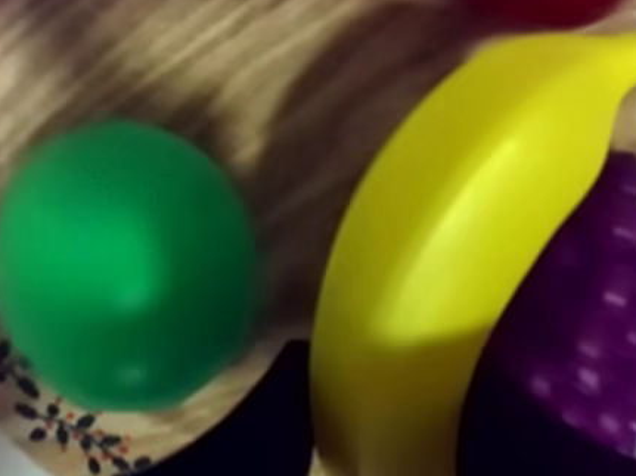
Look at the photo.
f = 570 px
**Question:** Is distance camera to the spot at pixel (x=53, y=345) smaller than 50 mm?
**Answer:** No.

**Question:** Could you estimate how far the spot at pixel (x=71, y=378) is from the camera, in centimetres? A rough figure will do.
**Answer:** Roughly 11 cm.

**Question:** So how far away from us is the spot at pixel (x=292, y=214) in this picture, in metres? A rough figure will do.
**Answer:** I'd say 0.17 m.

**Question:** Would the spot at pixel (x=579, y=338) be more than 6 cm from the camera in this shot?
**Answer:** Yes.

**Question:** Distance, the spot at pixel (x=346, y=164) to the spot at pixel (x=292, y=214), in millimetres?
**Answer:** Looks like 21 mm.

